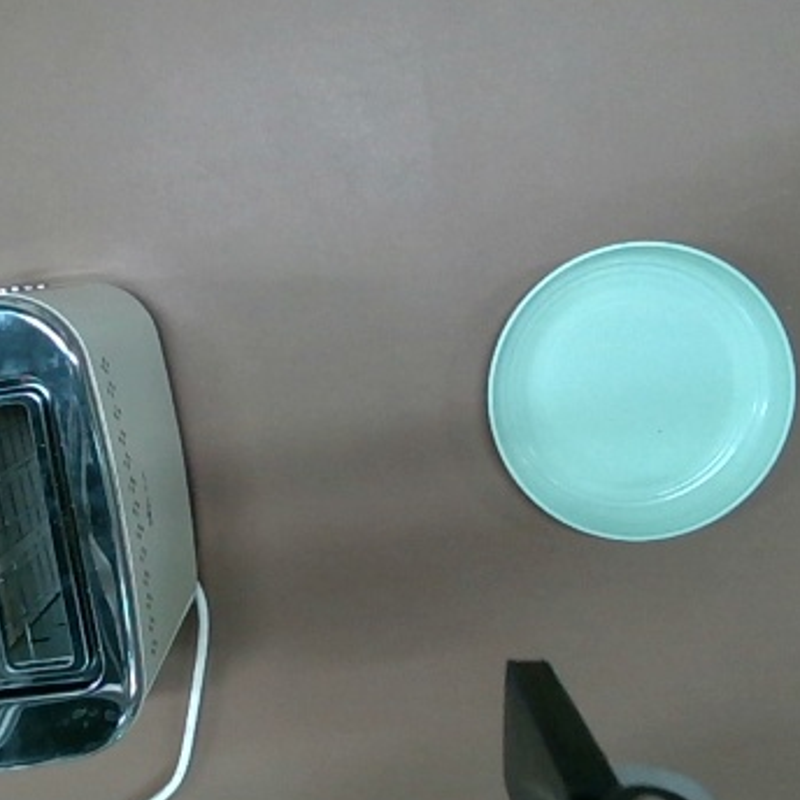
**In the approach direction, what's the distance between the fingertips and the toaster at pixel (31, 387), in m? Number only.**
0.29

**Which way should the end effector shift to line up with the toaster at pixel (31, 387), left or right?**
left

